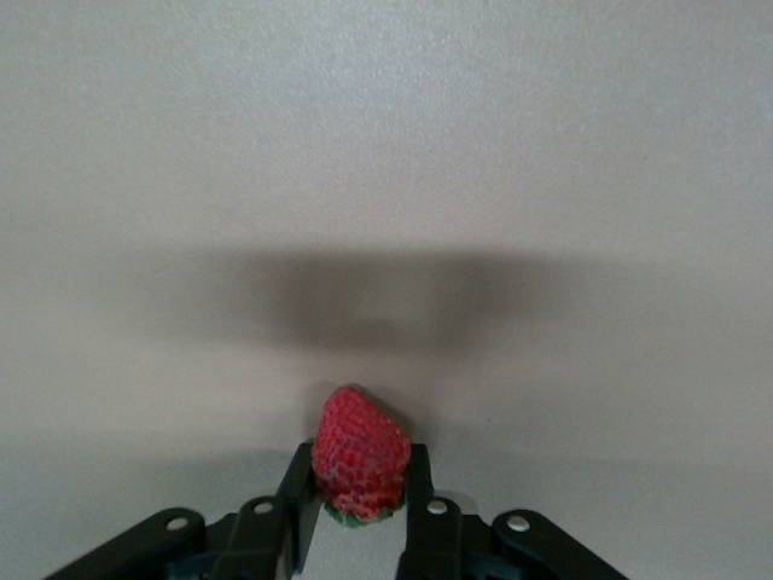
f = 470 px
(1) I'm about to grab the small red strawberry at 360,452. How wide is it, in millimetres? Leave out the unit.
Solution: 28
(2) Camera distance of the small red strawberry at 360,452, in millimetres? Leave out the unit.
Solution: 133
